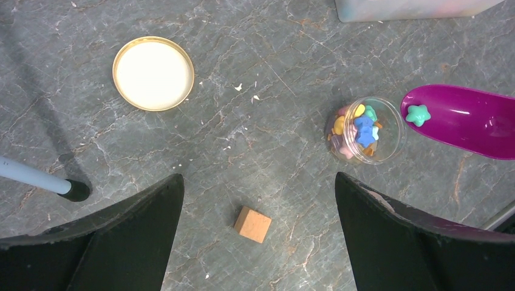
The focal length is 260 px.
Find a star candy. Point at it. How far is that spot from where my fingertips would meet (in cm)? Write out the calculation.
Where the fingertips would meet: pixel (258, 179), depth ≈ 14.9 cm
Star candy: pixel (418, 114), depth ≈ 28.4 cm
Forward = object depth − fingertip depth = 28.4 − 14.9 = 13.5 cm
Right of the fingertips ≈ 17.2 cm
Down from the fingertips ≈ -5.3 cm
Distance = √(forward² + right² + down²) = √(13.5² + 17.2² + (-5.3)²) = 22.5 cm
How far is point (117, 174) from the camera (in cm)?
28.3
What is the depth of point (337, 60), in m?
0.374
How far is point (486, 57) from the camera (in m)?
0.464
